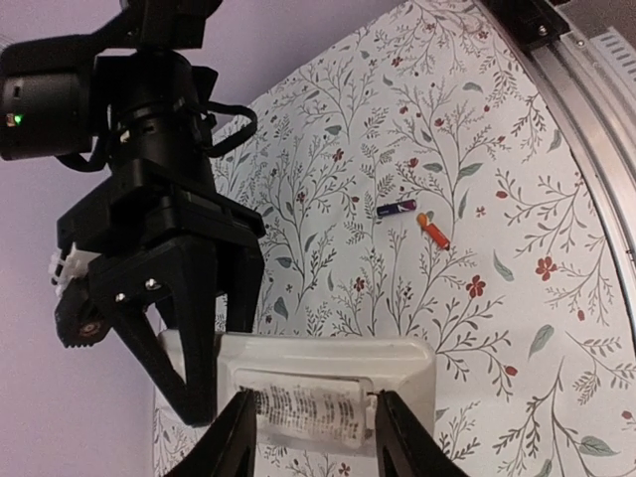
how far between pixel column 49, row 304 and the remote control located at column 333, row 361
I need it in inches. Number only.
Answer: 24
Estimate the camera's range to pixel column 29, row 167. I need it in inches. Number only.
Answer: 20
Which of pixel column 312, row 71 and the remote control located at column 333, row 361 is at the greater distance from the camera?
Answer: pixel column 312, row 71
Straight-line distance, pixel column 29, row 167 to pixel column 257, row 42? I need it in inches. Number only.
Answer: 21
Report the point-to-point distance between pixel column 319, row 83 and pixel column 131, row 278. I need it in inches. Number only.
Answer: 19
